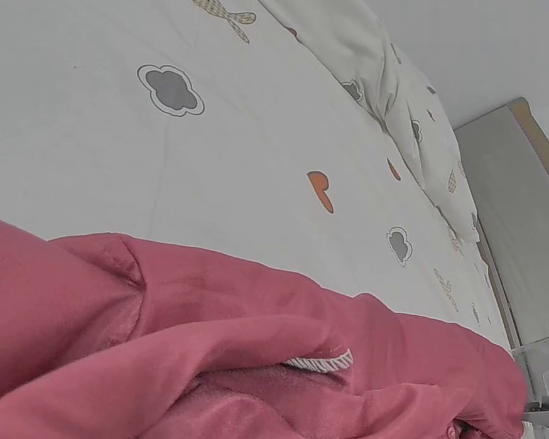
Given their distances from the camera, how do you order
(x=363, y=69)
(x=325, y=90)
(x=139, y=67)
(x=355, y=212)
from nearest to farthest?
(x=139, y=67), (x=355, y=212), (x=325, y=90), (x=363, y=69)

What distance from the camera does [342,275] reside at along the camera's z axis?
24.5 cm

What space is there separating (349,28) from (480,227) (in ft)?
2.947

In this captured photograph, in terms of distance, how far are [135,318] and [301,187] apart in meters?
0.185

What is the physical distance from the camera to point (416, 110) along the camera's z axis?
572mm

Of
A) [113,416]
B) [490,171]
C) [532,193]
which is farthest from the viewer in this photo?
[490,171]

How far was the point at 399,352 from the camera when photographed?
0.198 meters

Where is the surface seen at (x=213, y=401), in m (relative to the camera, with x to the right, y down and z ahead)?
(-0.020, 0.051, 0.087)

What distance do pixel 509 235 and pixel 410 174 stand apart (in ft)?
2.200

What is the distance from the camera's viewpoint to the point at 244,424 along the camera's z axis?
0.084 meters

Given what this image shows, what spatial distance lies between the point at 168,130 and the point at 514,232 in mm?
1154

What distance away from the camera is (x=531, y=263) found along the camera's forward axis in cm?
85.1

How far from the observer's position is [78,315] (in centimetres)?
9.2

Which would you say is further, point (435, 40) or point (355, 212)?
point (435, 40)

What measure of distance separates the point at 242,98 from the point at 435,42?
1034 mm

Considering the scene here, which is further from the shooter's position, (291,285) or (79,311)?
(291,285)

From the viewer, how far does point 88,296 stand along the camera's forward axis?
0.320ft

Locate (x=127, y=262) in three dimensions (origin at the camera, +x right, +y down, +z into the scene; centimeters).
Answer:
(-5.2, 1.3, 11.4)

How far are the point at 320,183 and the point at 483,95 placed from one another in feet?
4.158

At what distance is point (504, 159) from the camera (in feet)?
3.586

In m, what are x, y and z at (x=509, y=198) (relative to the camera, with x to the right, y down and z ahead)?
(0.829, -0.127, 1.012)

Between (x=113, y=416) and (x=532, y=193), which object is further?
(x=532, y=193)

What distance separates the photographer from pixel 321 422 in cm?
9.4
